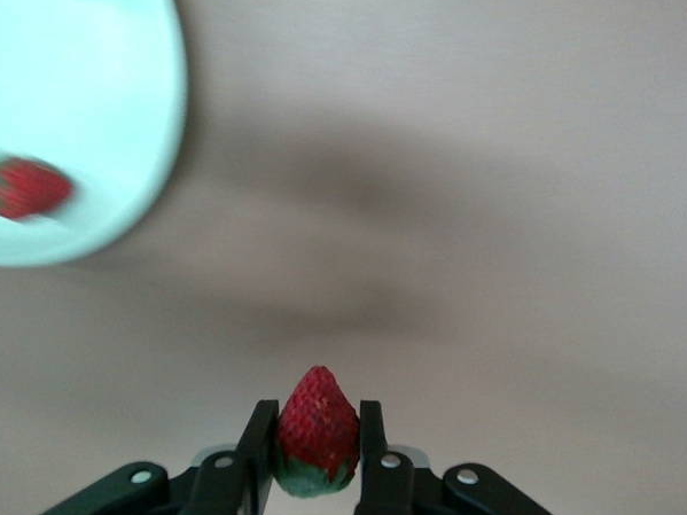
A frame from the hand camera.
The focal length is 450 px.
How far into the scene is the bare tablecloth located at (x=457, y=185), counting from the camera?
22.9 centimetres from the camera.
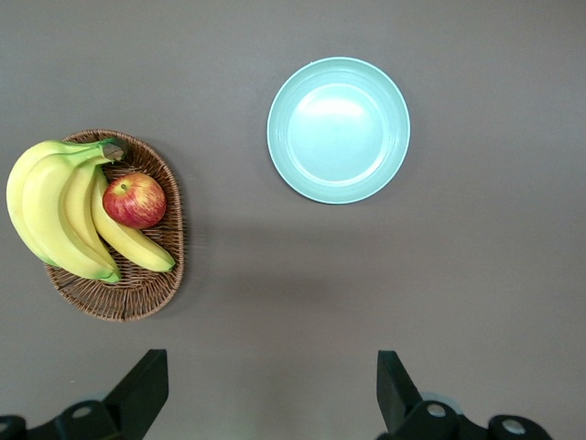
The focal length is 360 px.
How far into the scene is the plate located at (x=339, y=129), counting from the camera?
50.5 centimetres from the camera.
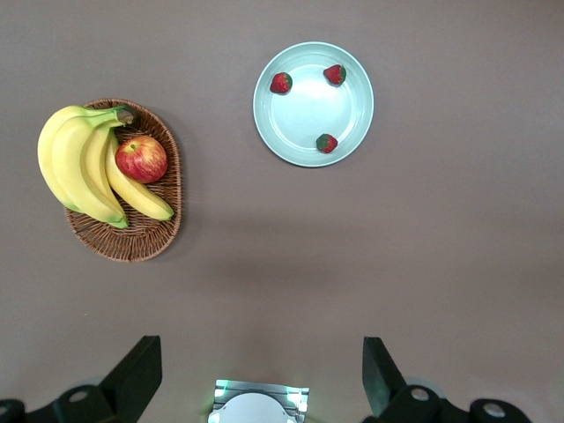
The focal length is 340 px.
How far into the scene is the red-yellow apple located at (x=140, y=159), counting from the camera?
53.0 centimetres from the camera.
